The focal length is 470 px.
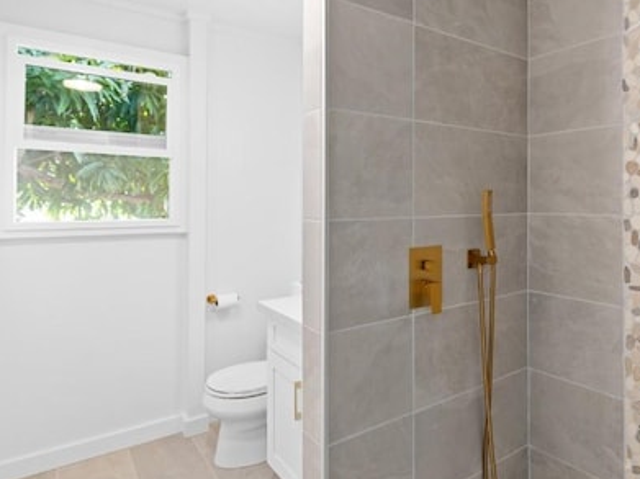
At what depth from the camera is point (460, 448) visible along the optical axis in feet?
4.96

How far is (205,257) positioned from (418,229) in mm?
1797

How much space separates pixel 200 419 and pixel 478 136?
231cm

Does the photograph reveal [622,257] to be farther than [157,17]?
No

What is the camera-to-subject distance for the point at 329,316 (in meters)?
1.25

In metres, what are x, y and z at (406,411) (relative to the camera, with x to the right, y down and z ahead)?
(0.26, 0.50, 1.38)

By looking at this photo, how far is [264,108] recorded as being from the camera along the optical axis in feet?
9.94

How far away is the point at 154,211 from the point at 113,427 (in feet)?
3.91

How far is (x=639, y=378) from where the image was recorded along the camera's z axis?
1348mm

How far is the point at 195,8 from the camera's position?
269cm

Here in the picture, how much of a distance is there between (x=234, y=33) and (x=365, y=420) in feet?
8.11

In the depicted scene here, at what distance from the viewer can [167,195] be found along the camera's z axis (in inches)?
112

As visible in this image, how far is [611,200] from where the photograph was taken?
54.9 inches

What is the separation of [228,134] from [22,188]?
42.4 inches

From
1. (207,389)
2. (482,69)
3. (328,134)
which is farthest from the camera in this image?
(207,389)

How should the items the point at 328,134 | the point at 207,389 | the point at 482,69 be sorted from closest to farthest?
the point at 328,134 < the point at 482,69 < the point at 207,389

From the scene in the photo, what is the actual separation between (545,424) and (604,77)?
122 centimetres

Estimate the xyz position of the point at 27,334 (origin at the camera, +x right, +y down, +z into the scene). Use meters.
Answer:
(-1.43, 0.46, 2.55)

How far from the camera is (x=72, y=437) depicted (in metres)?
2.67

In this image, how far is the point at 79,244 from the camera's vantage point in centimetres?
264

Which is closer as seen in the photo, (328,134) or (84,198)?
(328,134)

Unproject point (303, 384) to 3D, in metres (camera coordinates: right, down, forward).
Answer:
(-0.04, 0.40, 1.32)
